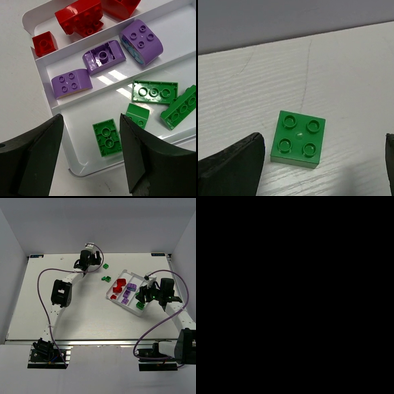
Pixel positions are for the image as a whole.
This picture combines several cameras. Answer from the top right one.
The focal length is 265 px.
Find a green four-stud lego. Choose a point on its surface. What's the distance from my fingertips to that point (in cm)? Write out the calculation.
Where the fingertips would meet: at (323, 139), depth ≈ 14.9 cm
Green four-stud lego: at (298, 139), depth ≈ 17.3 cm
Ahead = object depth - fingertip depth = 17.3 - 14.9 = 2.4 cm
Right of the fingertips ≈ -1.7 cm
Down from the fingertips ≈ 0.2 cm
Straight-line distance = √(ahead² + right² + down²) = √(2.4² + (-1.7)² + 0.2²) = 2.9 cm
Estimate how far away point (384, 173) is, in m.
0.20
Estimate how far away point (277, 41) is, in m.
0.22
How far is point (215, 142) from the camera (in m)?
0.18
